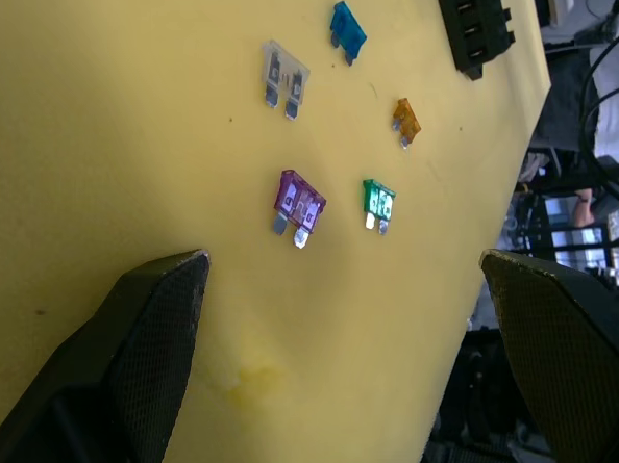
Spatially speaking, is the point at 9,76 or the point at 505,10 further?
the point at 505,10

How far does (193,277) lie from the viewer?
0.285 ft

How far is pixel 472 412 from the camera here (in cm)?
34.7

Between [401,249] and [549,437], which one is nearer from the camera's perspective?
[549,437]

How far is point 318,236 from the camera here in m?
0.132

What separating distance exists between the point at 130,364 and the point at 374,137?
0.444 ft

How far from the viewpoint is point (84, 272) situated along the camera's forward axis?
76 millimetres

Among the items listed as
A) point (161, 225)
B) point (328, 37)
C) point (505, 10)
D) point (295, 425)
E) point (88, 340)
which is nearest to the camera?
point (88, 340)

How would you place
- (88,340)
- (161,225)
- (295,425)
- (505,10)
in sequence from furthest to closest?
(505,10) → (295,425) → (161,225) → (88,340)

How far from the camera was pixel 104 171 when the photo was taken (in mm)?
81

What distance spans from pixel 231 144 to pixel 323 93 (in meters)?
0.051

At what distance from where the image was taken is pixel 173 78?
0.096 m

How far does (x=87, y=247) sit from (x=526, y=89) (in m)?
0.540

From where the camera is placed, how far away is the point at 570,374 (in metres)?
0.068

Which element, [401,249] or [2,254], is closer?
[2,254]

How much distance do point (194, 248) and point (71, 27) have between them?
5.1 cm

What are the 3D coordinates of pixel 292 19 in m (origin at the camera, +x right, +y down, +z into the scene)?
(-0.006, -0.071, 0.135)

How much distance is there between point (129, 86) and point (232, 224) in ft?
0.128

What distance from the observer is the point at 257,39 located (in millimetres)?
120

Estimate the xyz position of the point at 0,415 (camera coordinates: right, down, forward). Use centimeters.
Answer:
(-5.0, 3.0, 6.5)

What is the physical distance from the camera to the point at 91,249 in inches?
3.04

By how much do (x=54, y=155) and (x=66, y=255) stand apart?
0.061 ft

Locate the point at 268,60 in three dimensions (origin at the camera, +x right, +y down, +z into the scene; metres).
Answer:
(-0.012, -0.051, 0.122)
